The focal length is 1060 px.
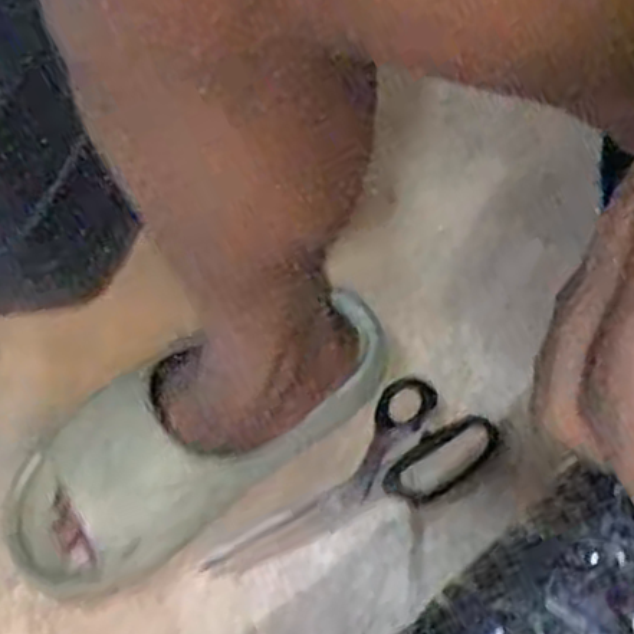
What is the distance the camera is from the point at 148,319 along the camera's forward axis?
80.7 cm

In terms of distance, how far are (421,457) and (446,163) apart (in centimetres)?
21.8

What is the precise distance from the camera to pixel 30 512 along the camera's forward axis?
708 millimetres

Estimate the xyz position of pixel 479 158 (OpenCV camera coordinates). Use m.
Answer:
(0.120, -0.114, 0.796)

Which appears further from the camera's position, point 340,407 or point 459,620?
point 340,407

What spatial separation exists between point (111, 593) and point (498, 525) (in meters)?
0.275

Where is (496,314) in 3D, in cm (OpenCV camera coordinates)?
(12.9, -0.1, 76.1)

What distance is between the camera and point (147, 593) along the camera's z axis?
0.727 meters

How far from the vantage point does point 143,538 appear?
2.327ft

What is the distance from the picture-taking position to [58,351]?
0.811m

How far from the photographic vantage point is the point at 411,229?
0.784 m

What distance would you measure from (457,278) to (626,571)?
0.383 m

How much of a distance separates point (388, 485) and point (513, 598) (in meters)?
0.309

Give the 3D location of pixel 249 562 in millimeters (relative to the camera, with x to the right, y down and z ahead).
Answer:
(-47, 172, 725)

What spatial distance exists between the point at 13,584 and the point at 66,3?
45.3 cm

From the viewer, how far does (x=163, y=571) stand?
729 mm

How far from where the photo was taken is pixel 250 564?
0.724 metres

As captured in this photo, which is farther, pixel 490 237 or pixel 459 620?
pixel 490 237

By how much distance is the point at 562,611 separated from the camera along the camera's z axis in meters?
0.415

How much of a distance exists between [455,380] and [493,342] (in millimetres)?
39
